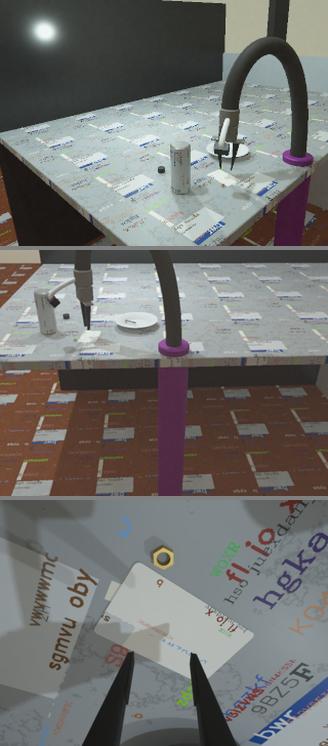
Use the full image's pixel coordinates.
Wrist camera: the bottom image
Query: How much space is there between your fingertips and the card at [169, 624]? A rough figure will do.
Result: about 0.03 m
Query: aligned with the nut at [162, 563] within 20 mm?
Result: no
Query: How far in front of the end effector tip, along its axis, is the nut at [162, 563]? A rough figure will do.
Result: about 0.03 m
